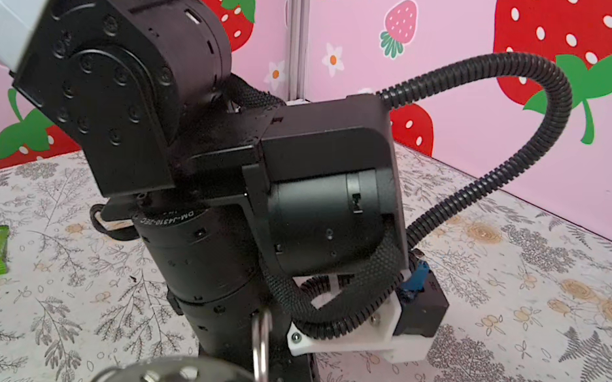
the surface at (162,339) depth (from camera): 38 centimetres
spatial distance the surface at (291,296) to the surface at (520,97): 56 centimetres
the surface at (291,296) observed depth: 19 centimetres
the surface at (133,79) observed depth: 14 centimetres
